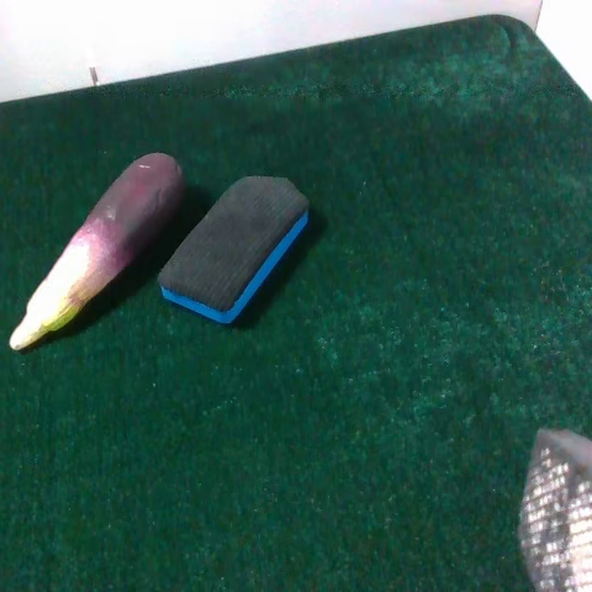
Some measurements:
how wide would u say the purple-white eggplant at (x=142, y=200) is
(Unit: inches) 1.5
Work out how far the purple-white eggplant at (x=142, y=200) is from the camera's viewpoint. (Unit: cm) 50.7
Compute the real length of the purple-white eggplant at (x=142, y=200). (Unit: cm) 16.8
